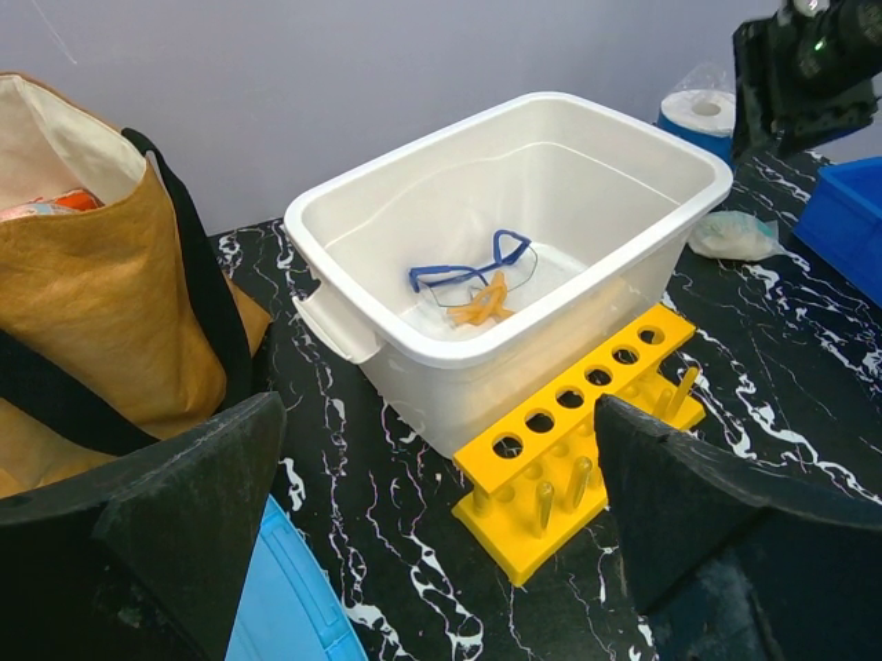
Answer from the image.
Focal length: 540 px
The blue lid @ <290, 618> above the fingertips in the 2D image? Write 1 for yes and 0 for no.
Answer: 0
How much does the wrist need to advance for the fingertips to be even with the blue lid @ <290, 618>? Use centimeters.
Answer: 1.1 centimeters
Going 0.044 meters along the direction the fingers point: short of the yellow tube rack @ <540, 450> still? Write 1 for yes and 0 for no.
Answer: 1
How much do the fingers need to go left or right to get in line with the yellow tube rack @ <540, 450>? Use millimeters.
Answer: right: 69 millimeters
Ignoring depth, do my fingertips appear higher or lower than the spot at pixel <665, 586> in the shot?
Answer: higher
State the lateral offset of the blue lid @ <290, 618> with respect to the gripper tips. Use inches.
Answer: left: 4.3 inches
